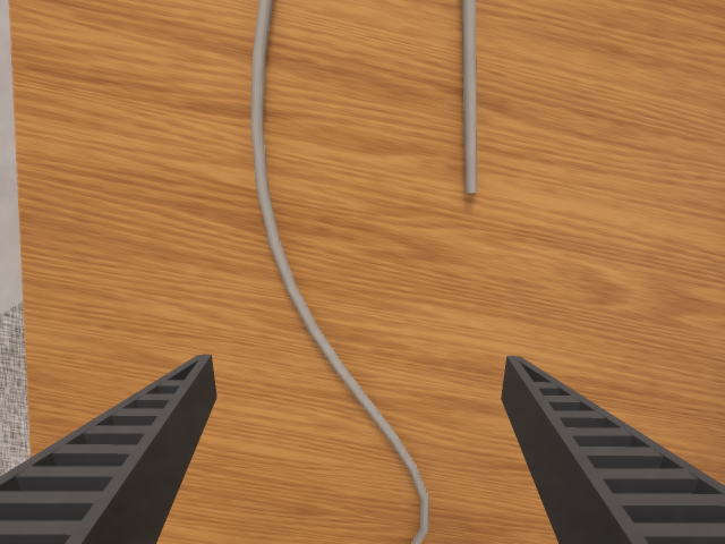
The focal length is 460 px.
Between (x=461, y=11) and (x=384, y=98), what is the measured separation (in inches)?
1.62

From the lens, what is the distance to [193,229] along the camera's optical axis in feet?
0.653

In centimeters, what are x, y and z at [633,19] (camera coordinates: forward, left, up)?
(17.2, -10.1, 9.4)

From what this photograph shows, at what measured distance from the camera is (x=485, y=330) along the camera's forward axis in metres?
0.217

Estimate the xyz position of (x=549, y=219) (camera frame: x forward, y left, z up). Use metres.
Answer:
(0.198, -0.081, 0.023)

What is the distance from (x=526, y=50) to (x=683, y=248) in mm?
112

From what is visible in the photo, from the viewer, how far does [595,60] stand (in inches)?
6.94

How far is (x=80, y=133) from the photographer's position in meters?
0.185

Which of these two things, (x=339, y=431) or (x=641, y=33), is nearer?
(x=641, y=33)

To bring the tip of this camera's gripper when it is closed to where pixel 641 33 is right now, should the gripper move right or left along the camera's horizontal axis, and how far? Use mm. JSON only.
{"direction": "right", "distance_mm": 106}

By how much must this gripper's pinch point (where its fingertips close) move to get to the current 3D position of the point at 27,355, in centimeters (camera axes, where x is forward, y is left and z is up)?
(8.2, 16.0, -0.8)

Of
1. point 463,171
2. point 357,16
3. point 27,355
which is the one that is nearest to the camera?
point 357,16

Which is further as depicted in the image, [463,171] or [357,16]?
[463,171]

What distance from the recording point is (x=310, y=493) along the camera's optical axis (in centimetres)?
25.1

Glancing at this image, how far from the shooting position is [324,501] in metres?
0.253

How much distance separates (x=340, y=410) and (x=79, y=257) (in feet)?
0.461

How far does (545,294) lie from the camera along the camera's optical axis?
21.0 cm

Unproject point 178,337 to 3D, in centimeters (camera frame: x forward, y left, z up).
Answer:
(21.7, 8.7, -3.1)

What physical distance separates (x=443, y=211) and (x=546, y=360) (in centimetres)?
9.2

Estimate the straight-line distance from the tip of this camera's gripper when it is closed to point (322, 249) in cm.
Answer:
7.8

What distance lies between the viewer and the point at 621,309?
0.700ft

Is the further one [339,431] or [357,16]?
[339,431]

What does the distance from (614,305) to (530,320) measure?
0.039 metres

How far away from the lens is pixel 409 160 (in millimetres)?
189

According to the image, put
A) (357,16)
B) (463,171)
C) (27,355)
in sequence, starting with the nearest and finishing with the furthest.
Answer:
1. (357,16)
2. (463,171)
3. (27,355)

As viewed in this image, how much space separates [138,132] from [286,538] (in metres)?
0.228

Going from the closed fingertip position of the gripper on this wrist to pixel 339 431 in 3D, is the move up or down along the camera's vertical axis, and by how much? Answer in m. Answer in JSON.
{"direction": "down", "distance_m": 0.050}
